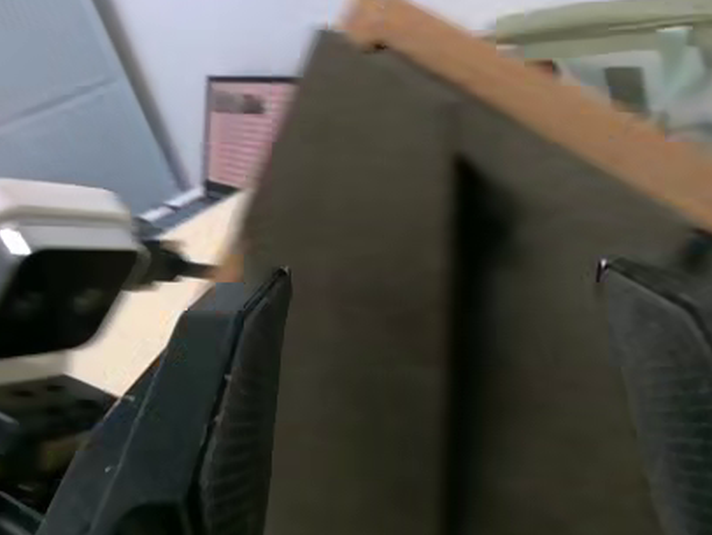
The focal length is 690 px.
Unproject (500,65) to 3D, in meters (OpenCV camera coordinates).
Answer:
(0.030, -0.042, 0.140)

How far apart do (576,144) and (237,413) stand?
91 mm

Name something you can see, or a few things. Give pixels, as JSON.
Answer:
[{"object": "raised stand strip", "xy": [363, 332]}]

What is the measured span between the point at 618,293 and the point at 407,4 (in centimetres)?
8.5

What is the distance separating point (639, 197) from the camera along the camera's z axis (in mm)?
127

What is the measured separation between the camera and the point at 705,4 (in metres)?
0.456

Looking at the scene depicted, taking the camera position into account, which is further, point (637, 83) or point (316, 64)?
point (637, 83)

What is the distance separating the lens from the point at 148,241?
212 mm

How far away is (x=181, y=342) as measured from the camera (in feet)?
0.251

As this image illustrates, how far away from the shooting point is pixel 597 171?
0.131m

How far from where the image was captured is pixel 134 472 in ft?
0.206

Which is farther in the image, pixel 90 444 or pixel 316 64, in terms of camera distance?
pixel 316 64

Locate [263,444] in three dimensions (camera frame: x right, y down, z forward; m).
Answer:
(-0.011, 0.021, 0.082)

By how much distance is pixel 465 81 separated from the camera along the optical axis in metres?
0.142

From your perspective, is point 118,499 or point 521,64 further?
point 521,64

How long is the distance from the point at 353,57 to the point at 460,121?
0.090 feet

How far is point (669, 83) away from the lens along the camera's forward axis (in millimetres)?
486

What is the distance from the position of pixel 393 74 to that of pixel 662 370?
86 millimetres
